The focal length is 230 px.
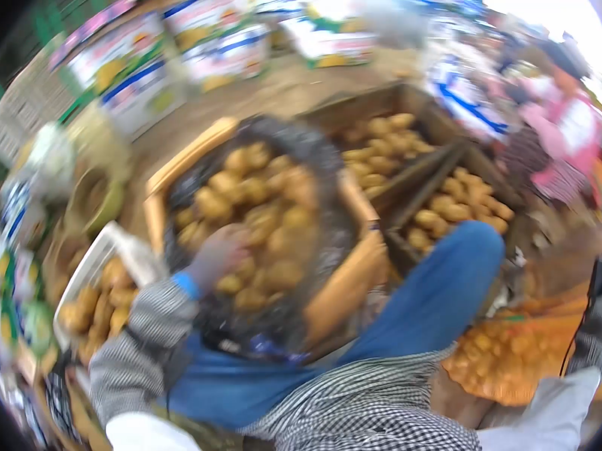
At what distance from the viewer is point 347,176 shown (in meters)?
0.502

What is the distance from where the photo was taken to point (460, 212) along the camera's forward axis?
28.30 inches

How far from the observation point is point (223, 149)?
0.555 metres

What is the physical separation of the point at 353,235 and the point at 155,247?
1.436 feet

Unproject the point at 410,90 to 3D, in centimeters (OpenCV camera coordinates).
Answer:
(51.7, -64.6, 87.3)

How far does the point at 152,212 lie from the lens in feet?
1.565

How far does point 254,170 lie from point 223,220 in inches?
6.65

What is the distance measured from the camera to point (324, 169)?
532mm

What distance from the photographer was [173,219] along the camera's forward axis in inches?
19.88

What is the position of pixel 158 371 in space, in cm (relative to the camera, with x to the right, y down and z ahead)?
(-19.7, 19.8, 22.3)

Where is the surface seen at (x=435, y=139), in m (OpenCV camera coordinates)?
(0.630, -0.406, 0.905)

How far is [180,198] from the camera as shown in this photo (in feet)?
1.676

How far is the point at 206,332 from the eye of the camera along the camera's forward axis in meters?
0.381

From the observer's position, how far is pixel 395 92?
2.968 feet
